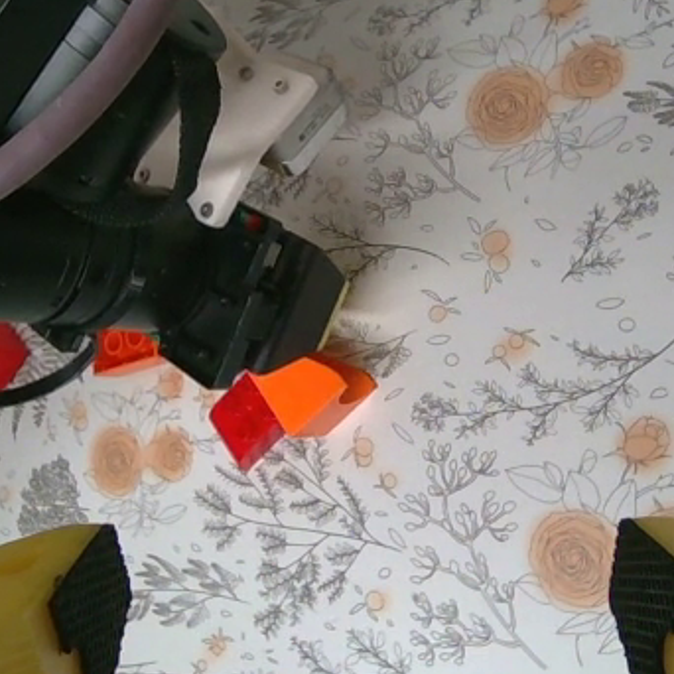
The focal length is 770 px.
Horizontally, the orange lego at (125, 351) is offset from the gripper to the left.
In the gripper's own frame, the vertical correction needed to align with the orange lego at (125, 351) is 154 mm down.
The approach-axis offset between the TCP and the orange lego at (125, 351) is 297 mm.
